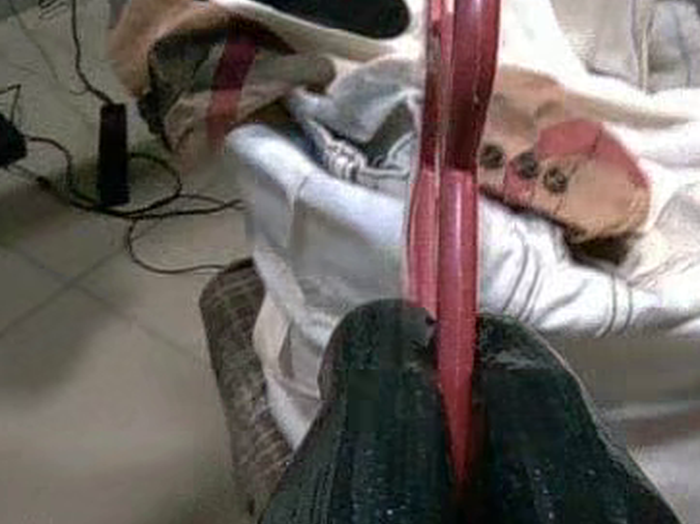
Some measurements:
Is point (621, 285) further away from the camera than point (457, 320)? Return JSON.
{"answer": true}
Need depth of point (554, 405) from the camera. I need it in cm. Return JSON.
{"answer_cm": 7.1}
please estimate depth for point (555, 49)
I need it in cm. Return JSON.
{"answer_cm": 47.0}
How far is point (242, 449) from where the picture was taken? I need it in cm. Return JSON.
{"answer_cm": 60.4}
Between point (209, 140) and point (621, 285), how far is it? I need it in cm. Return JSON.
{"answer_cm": 22.1}
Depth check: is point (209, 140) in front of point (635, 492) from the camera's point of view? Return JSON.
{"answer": false}
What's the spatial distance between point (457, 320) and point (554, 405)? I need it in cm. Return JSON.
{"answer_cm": 1.3}
